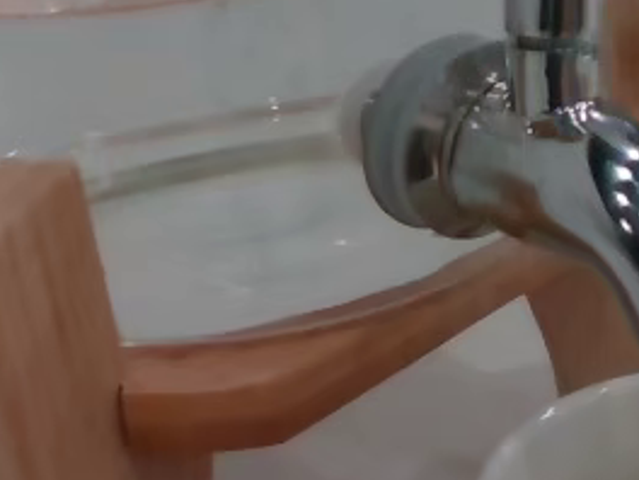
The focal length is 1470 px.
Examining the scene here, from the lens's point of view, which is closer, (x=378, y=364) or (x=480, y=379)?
(x=378, y=364)

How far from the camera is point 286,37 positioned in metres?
0.225

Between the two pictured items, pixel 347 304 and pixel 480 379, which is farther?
pixel 480 379

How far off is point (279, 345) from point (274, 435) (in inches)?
0.59

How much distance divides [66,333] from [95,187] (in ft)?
0.082

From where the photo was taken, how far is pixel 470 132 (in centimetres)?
22.6

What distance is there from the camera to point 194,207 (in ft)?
0.774

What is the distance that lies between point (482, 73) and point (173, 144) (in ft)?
0.161

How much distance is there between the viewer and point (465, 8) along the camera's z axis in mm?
232

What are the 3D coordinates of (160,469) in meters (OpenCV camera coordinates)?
(-0.027, 0.039, 0.254)

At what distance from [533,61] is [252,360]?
0.218ft

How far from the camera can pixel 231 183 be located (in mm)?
235

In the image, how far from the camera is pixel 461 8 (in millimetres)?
232

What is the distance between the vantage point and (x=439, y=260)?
251 millimetres

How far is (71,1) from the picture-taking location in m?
0.222

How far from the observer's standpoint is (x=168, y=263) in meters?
0.239

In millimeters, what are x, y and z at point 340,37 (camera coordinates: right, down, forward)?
(3, -31, 227)

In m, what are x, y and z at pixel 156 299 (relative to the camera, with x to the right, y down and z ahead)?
(-0.027, 0.010, 0.242)

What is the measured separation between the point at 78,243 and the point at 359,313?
0.050 m

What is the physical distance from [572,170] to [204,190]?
5.8cm
